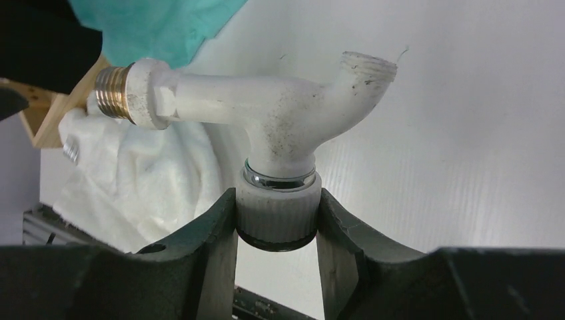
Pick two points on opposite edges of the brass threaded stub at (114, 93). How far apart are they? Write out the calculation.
Real span ≈ 1.8 cm
Endpoints: (113, 67), (115, 117)
Apparent span = √((115 - 113)² + (117 - 67)²) = 50 px
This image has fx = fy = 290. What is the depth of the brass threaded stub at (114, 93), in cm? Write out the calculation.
Distance = focal length · real span / apparent span = 290 · 1.8 / 50 = 10.4 cm
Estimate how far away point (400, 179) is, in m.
0.29
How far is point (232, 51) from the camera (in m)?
0.38
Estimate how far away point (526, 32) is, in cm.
23.9
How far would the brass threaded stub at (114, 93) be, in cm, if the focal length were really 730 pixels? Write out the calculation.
Distance = focal length · real span / apparent span = 730 · 1.8 / 50 = 26.3 cm
